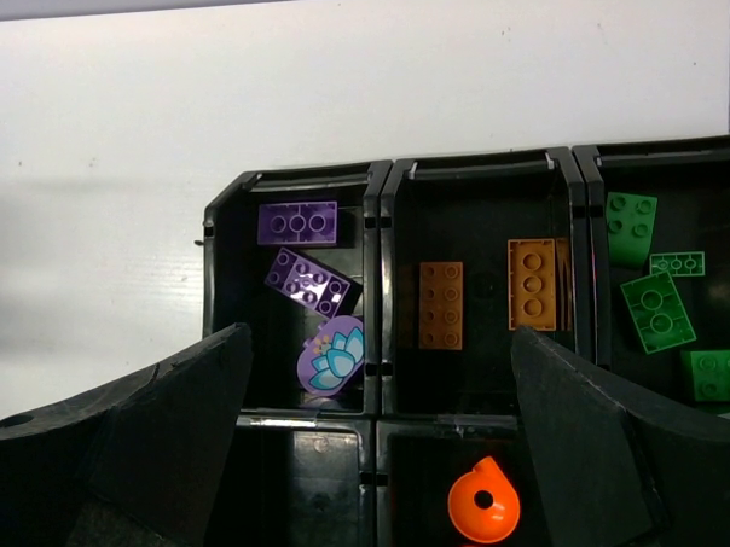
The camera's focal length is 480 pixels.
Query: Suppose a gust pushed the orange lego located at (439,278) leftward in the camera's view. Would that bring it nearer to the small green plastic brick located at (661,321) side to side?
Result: No
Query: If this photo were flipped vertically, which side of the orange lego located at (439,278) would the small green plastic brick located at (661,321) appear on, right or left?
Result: Right
